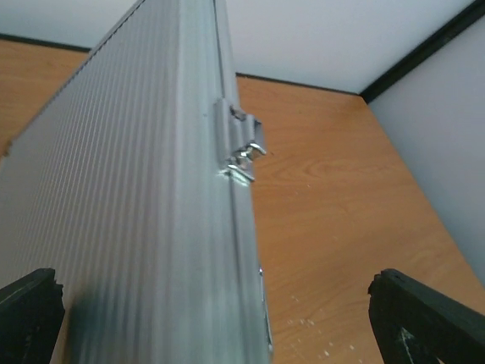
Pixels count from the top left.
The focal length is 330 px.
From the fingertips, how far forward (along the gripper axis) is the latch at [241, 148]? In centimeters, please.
1.7

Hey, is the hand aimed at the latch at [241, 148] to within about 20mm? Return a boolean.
False

